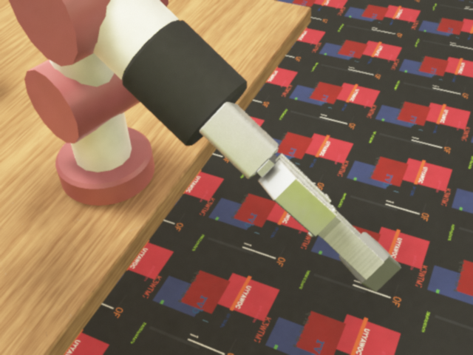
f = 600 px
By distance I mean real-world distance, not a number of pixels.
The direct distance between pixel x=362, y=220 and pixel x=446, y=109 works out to 61.3 cm.
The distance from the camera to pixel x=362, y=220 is 169.1 cm.
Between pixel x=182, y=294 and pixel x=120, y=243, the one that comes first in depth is pixel x=120, y=243.
